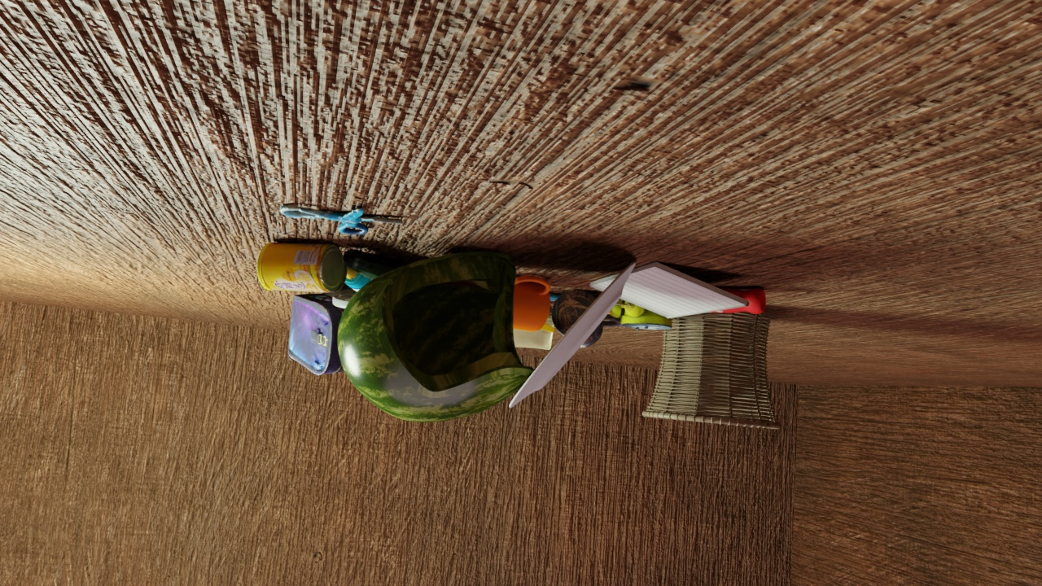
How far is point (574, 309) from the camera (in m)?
1.218
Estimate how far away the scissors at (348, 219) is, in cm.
83.7
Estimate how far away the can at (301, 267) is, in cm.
101.9
